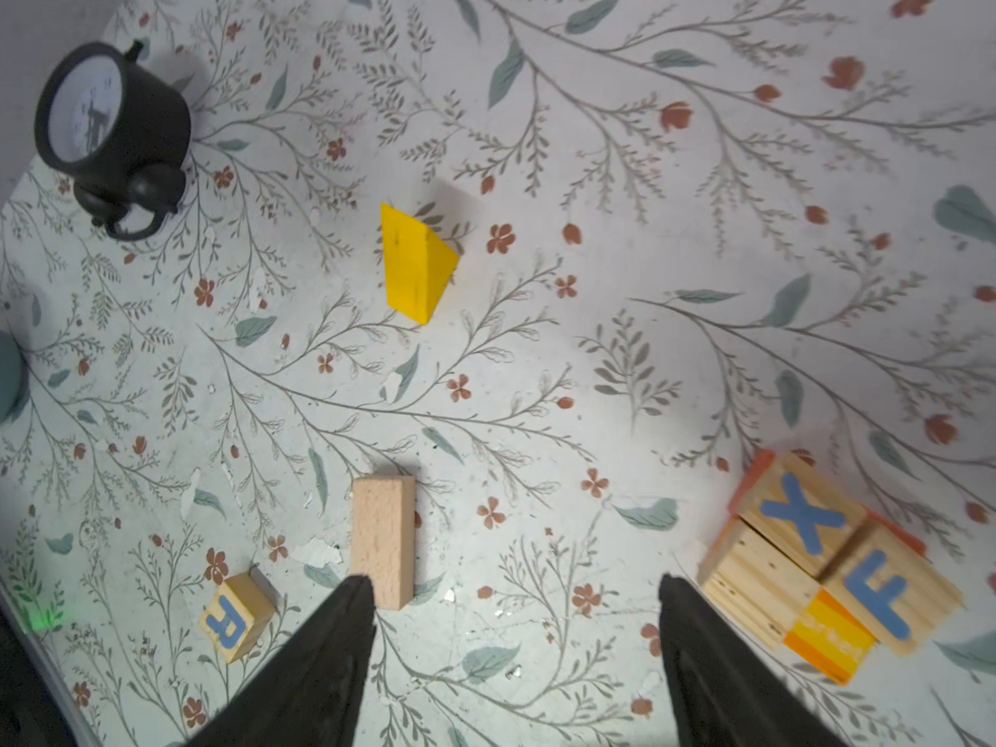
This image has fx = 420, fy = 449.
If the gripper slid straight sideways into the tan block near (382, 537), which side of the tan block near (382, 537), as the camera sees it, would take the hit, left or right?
right
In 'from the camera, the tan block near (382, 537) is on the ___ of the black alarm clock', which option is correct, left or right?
right
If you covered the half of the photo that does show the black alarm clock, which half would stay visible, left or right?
right
